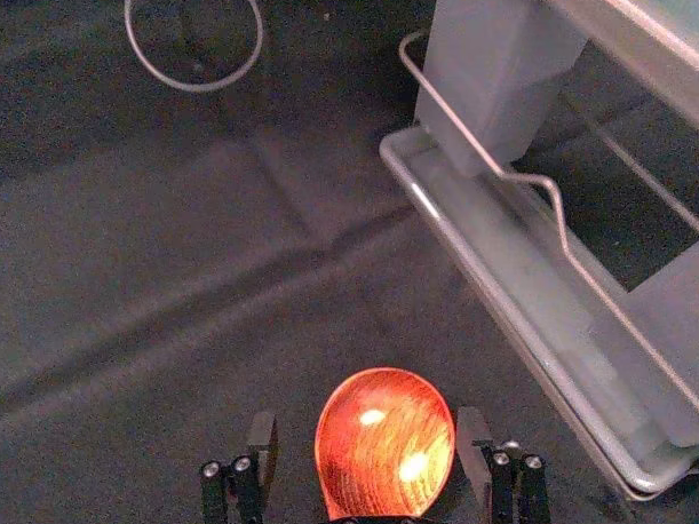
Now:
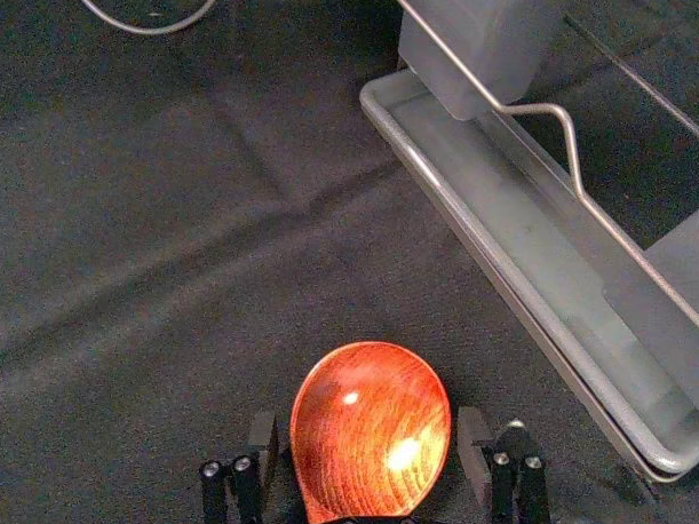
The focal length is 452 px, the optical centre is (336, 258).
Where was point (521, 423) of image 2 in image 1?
[516, 444]
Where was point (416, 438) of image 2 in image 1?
[424, 453]
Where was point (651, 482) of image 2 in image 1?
[630, 500]
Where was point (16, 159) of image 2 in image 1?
[77, 195]
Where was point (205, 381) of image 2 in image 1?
[240, 397]
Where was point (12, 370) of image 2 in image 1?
[73, 381]
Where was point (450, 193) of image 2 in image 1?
[457, 238]
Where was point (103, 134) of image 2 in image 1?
[152, 175]
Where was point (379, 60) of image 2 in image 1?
[397, 113]
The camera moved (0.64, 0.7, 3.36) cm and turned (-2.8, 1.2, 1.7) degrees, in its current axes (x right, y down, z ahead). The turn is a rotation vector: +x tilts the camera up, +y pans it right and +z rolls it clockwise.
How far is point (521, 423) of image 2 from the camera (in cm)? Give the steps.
Match in image 1: (516, 444)
Lens distortion: small
With the camera's turn undone = (516, 444) rotated by (2.8, -1.2, -1.7) degrees = (507, 412)
Shift in x = 507 - 521 = -14 px
Pixels from centre = 507 - 336 = 171 px
Depth = (focal length × move right - pixels from centre × move ahead) / shift = (452 × 0.64 - 171 × 3.36) / (-14) = (289.28 - 574.56) / (-14) = -285.28 / (-14) = 20.4 cm
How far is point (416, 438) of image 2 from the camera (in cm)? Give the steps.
Match in image 1: (424, 453)
Lens distortion: small
With the camera's turn undone = (424, 453) rotated by (2.8, -1.2, -1.7) degrees = (418, 424)
Shift in y = 424 - 438 = -14 px
Pixels from centre = 424 - 258 = 166 px
Depth = (focal length × move down - pixels from centre × move ahead) / shift = (452 × 0.7 - 166 × 3.36) / (-14) = (316.4 - 557.76) / (-14) = -241.36 / (-14) = 17.2 cm
